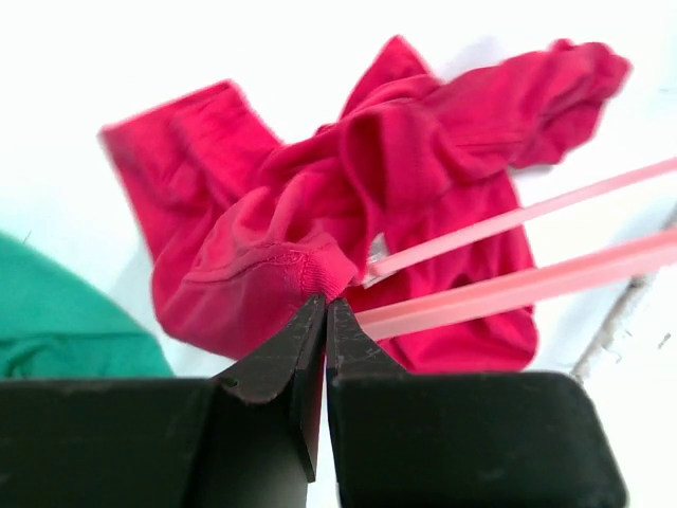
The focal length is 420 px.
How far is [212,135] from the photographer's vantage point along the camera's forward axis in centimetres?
29.6

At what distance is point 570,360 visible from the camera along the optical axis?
1.161ft

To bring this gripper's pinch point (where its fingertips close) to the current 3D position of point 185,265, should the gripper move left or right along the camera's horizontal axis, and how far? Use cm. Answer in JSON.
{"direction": "left", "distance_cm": 10.1}

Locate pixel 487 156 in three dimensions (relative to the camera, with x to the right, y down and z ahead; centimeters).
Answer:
(9.2, -6.5, 26.0)

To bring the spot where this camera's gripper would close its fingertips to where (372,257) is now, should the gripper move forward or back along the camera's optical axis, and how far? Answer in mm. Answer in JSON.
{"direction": "forward", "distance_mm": 106}

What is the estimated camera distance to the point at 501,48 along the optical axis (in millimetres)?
331

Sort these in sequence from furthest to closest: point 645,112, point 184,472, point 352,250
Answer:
point 645,112 > point 352,250 > point 184,472

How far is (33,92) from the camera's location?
29.4 centimetres

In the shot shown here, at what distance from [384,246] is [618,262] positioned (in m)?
0.148

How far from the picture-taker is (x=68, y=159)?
30.0cm

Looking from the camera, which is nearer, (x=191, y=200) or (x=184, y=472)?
(x=184, y=472)

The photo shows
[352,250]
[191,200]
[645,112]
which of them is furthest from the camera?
[645,112]

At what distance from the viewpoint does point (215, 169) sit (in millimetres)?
287

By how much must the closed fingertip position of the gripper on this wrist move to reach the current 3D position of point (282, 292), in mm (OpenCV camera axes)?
(-16, -4, 5)

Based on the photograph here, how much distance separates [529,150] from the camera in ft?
1.049

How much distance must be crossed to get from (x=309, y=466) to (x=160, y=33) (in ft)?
1.054

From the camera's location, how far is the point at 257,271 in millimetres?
161

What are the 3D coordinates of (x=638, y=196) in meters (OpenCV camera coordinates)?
(0.255, -0.055, 0.351)

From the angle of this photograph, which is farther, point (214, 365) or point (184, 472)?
point (214, 365)

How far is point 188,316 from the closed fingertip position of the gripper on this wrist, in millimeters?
84

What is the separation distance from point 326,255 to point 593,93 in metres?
0.294

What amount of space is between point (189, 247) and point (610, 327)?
0.353 metres

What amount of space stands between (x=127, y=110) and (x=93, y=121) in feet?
0.083

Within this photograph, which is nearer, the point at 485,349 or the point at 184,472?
the point at 184,472

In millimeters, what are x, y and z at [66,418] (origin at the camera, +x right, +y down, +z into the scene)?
(-21, 12, 32)

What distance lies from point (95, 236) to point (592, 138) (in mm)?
404

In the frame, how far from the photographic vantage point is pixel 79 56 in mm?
296
